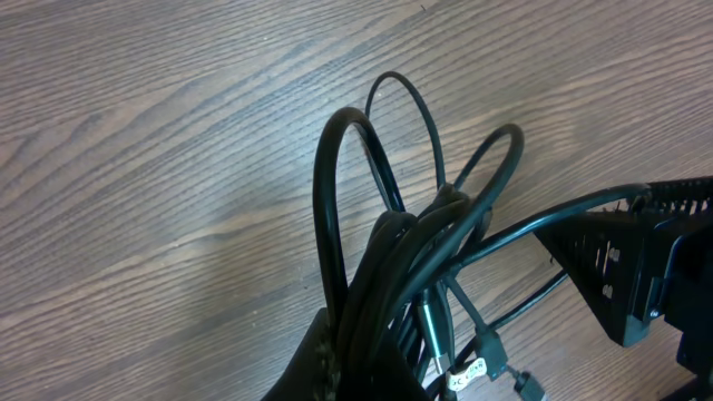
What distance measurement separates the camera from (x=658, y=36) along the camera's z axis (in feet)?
1.285

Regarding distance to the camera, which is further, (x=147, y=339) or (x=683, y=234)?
(x=147, y=339)

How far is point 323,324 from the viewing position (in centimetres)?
8.3

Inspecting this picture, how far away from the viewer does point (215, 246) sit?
0.310 metres

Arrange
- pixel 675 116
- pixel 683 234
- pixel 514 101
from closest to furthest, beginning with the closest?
pixel 683 234 → pixel 514 101 → pixel 675 116

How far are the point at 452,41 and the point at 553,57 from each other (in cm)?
11.1

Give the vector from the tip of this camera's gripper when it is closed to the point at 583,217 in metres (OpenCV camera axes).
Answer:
(0.123, -0.025, 0.099)

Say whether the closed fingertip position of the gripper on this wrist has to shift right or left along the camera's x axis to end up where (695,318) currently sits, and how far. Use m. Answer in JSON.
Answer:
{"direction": "right", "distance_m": 0.141}

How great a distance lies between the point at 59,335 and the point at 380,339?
33.4 cm

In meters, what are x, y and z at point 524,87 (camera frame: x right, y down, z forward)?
(0.168, -0.115, 0.363)

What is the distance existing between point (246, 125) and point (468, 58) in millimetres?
220

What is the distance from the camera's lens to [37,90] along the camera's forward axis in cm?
28.3

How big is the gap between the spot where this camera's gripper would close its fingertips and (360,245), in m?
0.239

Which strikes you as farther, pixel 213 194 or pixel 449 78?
pixel 449 78

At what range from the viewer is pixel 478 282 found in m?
0.357

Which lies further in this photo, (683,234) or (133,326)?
(133,326)

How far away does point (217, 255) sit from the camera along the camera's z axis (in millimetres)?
310

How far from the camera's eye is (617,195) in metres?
0.252

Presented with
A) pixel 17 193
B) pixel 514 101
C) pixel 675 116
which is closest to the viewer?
pixel 17 193

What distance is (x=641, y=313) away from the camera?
161 mm

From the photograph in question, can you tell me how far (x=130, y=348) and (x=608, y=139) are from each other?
0.501 metres

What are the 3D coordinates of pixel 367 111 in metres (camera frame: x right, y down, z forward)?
(0.009, -0.082, 0.332)

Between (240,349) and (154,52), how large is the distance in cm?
26.2

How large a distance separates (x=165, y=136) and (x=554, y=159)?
37.0 centimetres

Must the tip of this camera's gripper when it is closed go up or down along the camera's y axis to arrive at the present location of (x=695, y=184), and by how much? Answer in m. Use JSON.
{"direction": "up", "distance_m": 0.044}

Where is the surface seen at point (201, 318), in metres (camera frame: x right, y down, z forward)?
(-0.134, 0.100, 0.309)

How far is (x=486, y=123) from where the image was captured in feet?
1.166
